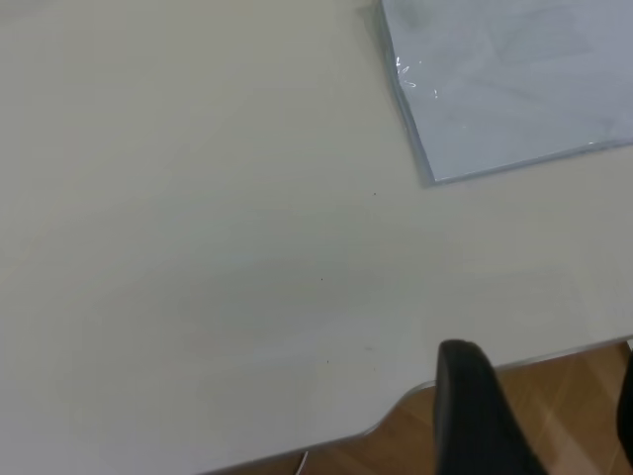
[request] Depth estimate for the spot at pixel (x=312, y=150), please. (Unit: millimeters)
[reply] around 566 millimeters
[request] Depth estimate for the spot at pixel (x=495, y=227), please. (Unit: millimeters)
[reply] around 533 millimeters
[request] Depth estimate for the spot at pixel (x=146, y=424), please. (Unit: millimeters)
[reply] around 456 millimeters
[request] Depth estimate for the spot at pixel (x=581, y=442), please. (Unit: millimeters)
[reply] around 1385 millimeters
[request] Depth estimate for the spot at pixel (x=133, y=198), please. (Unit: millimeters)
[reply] around 540 millimeters
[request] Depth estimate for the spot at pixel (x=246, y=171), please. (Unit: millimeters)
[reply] around 555 millimeters
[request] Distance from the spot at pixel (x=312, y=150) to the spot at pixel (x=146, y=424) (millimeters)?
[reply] around 276 millimeters
